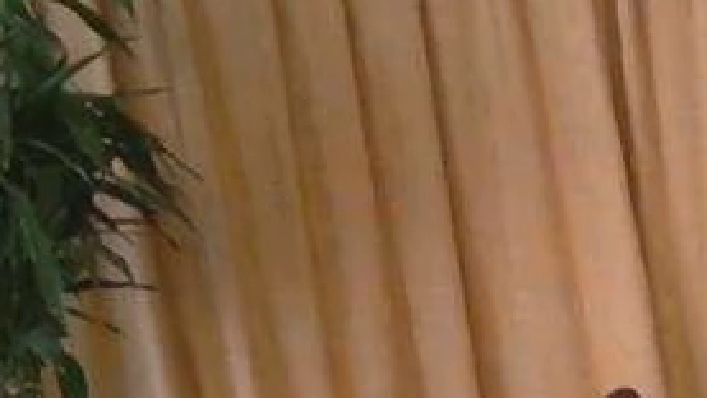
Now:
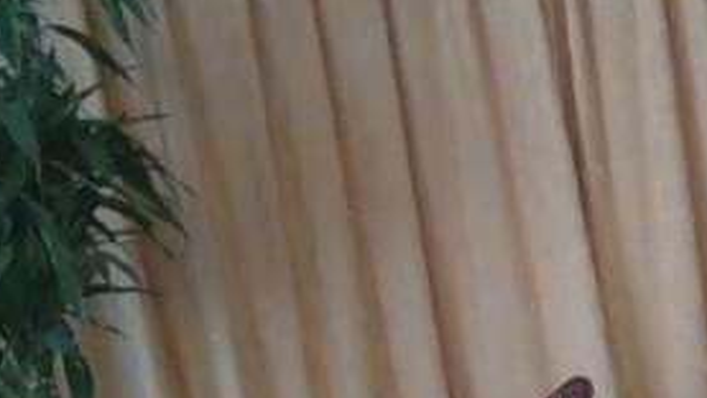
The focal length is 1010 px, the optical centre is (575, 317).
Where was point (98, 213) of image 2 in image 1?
[96, 199]
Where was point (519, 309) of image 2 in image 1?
[560, 310]
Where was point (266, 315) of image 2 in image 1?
[285, 312]
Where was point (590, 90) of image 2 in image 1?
[641, 67]
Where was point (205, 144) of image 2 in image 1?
[220, 126]
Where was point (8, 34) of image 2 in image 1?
out of view
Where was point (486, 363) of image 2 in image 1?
[523, 368]
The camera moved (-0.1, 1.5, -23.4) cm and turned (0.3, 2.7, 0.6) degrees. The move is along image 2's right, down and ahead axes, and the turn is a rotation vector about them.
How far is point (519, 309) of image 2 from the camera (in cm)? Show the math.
Same point in image 1: (560, 310)
Lens distortion: small
Corrected for the turn = (560, 310) rotated by (-0.3, -2.7, -0.6) degrees = (512, 316)
Shift in x = 512 - 519 = -7 px, too small to triangulate
Depth by eye: about 247.5 cm
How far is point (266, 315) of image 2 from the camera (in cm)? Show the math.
Same point in image 1: (285, 312)
Lens distortion: small
Corrected for the turn = (285, 312) rotated by (-0.3, -2.7, -0.6) degrees = (233, 321)
Shift in x = 233 - 266 = -33 px
Pixels from centre = 233 - 575 = -342 px
Depth = (focal length * move right - pixels from centre * move ahead) / shift = (1010 * (-0.1) - (-342) * (-23.4)) / (-33) = (-101 - 8002.8) / (-33) = -8103.8 / (-33) = 245.6 cm
